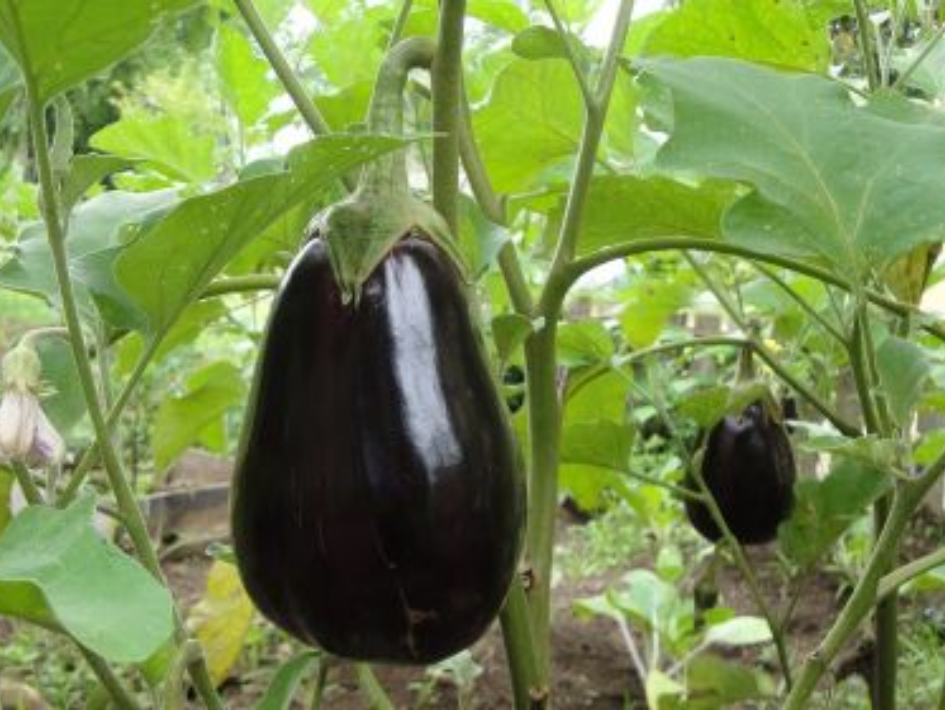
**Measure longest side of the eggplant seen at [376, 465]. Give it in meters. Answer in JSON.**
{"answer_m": 0.151}

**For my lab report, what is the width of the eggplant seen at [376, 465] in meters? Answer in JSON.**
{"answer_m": 0.104}

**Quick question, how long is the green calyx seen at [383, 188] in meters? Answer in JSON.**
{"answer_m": 0.107}

